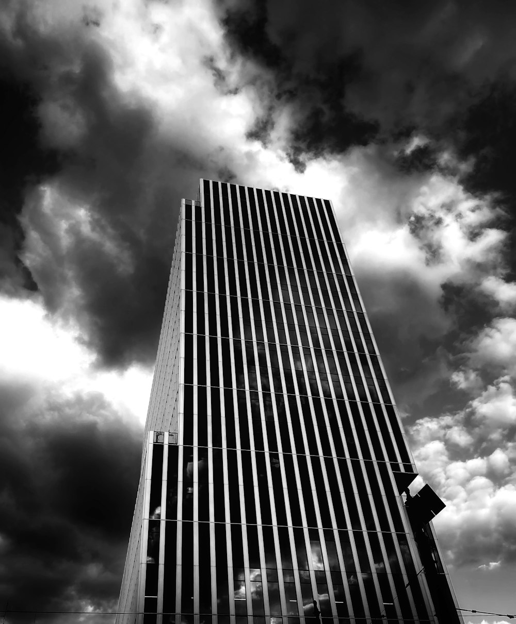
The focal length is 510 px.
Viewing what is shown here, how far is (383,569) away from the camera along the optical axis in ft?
168

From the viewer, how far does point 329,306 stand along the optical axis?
7931 centimetres

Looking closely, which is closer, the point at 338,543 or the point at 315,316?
the point at 338,543

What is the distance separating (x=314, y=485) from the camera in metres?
56.4

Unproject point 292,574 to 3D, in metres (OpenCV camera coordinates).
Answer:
(3.32, 25.05, 48.59)

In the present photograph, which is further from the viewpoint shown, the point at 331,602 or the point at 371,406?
the point at 371,406

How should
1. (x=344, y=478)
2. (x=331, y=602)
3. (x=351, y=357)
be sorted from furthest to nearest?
(x=351, y=357)
(x=344, y=478)
(x=331, y=602)

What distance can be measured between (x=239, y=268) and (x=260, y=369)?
19.5 m

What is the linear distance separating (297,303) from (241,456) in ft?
93.2

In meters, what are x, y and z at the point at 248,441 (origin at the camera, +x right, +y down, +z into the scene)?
(-1.10, 14.94, 58.53)

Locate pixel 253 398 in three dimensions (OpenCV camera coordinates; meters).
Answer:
(-0.61, 10.76, 63.25)

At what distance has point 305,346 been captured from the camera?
72.1m

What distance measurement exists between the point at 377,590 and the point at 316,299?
138 ft

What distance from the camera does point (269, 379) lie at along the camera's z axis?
217 ft

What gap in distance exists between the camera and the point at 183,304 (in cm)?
7131

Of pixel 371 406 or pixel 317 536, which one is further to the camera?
pixel 371 406

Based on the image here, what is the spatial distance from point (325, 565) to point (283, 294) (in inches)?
1554

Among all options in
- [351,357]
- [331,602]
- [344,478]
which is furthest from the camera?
[351,357]

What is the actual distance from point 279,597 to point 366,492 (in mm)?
15865

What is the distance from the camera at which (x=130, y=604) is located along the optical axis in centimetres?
6072

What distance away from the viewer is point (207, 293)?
244 ft

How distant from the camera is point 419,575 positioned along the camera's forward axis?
51.8 meters

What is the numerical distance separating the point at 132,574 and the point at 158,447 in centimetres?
2478
